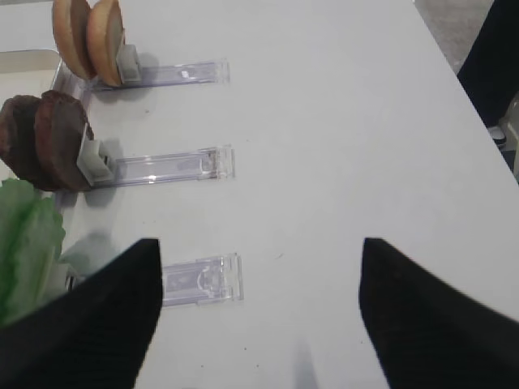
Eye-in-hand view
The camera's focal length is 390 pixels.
Quick sanity check: is the lettuce @ x=28, y=243 closer than 0.34 meters to the end effector tips? Answer: yes
